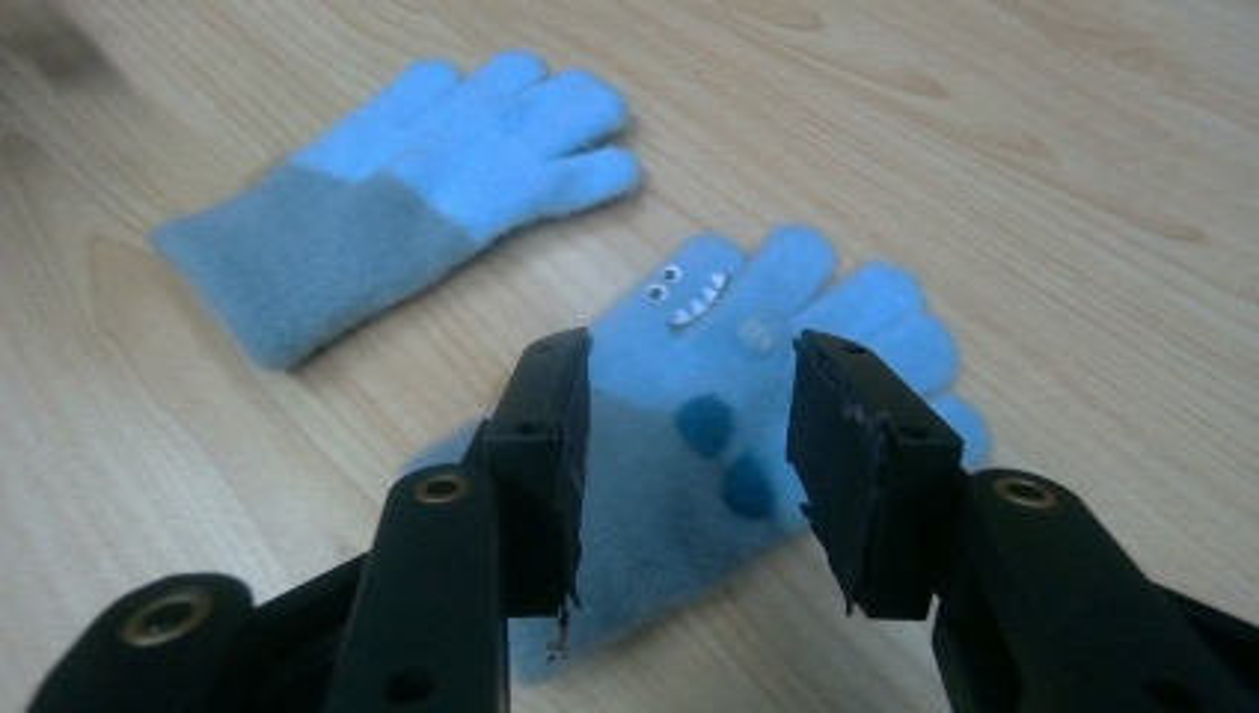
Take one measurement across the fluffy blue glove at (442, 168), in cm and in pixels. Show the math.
Real span ≈ 12.7 cm
Edge pixels: (199, 295), (604, 84)
Span in pixels = √((604 − 199)² + (295 − 84)²) = 457 px
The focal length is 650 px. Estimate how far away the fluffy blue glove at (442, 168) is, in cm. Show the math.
Distance from the camera = focal length × real span / span in pixels = 650 × 12.7 / 457 = 18.1 cm
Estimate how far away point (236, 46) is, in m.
0.226
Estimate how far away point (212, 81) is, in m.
0.219
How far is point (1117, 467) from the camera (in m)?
0.155
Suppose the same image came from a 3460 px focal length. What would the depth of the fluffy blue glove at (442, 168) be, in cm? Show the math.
Distance from the camera = focal length × real span / span in pixels = 3460 × 12.7 / 457 = 96.2 cm
